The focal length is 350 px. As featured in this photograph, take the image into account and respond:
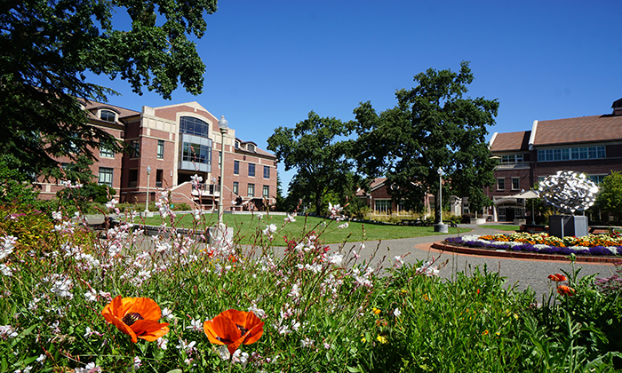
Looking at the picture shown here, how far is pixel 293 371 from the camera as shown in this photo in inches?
70.1

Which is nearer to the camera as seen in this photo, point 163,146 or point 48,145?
point 48,145

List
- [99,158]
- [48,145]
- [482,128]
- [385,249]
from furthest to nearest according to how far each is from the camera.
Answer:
[99,158] > [482,128] > [48,145] > [385,249]

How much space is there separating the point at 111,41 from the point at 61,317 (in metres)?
11.6

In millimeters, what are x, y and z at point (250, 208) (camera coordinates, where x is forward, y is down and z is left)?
(3238, 204, 570)

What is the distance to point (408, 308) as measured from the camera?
2396mm

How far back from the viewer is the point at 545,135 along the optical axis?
45.7 m

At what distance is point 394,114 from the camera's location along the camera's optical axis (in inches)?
1237

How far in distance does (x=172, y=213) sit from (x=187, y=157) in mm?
42188

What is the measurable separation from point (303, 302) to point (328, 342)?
17.8 inches

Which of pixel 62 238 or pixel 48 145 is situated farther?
pixel 48 145

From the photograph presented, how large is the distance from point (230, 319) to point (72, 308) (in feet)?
4.47

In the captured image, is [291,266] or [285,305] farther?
[291,266]

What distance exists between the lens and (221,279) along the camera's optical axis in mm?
2566

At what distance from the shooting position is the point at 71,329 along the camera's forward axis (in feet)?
6.03

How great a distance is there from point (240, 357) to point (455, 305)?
1.57 metres

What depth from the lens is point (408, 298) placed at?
2557 mm

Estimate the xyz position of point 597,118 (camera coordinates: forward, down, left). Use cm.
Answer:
(4538, -892, -3762)

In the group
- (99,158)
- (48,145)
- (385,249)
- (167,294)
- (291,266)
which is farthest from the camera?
(99,158)

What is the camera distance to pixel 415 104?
31.1m

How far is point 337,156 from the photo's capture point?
39531 millimetres

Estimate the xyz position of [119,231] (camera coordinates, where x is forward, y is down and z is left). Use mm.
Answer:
(2896, 376, 1605)

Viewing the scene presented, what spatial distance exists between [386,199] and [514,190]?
17.7m
